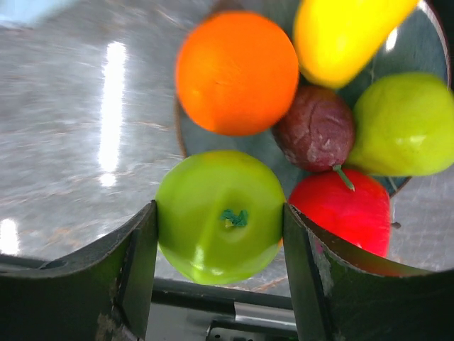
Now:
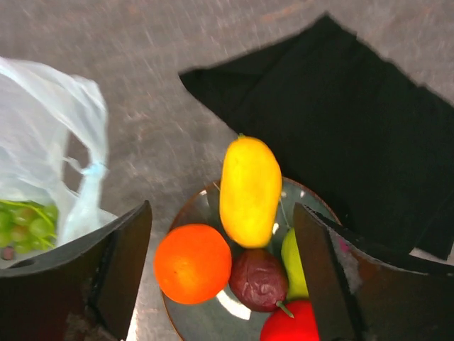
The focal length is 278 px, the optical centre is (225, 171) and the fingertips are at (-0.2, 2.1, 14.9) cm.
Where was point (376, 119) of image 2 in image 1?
out of view
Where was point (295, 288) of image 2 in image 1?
[359, 155]
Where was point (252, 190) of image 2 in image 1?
out of view
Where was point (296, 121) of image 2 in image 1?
out of view
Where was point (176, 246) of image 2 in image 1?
[228, 40]
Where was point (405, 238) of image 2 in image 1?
out of view
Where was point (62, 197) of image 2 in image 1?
out of view
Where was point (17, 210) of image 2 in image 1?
out of view
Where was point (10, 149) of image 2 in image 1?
out of view
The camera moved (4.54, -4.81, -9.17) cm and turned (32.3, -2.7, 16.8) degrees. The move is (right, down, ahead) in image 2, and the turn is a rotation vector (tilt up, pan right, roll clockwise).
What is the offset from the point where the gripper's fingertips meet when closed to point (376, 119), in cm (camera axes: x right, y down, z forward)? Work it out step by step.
Same point in image 1: out of view, so can't triangulate
Depth ≈ 32.1 cm
Right of the camera ≈ 17.6 cm
Down from the camera ≈ -6.0 cm
From the fingertips = (right, down, depth) − fingertips = (17.6, -6.0, 32.1) − (-0.2, 2.1, 14.9) = (17.8, -8.1, 17.2) cm
Between the fingers? no
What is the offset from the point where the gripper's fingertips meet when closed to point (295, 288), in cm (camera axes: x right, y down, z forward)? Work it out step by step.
Same point in image 1: (359, 155)
Lens distortion: small
Without the rotation = (359, 155) rotated by (-32.3, 2.7, -16.8) degrees = (402, 275)
Parallax in x = 402 − 295 = 107 px
Pixels from centre = 402 − 225 = 177 px
Depth = (focal length × move right − pixels from centre × move ahead) ÷ parallax = (278 × 4.54 − 177 × (-9.17)) ÷ 107 = (1262.12 − (-1623.09)) ÷ 107 = 2885.21 ÷ 107 = 27.0 cm
Right of the camera ≈ 6.8 cm
Down from the camera ≈ 11.5 cm
From the fingertips = (right, down, depth) − fingertips = (6.8, 11.5, 27.0) − (-0.2, 2.1, 14.9) = (7.0, 9.4, 12.1) cm
Between the fingers? no
